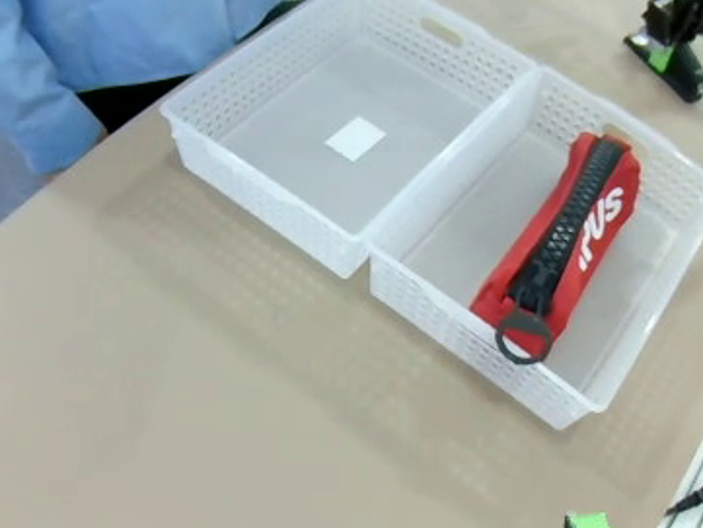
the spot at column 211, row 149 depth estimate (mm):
568
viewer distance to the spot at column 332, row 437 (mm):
514
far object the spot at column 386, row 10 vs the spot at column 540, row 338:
spot at column 386, row 10
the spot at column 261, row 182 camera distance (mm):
552
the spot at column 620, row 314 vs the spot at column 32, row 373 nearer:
spot at column 32, row 373
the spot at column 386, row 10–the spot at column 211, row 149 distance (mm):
281
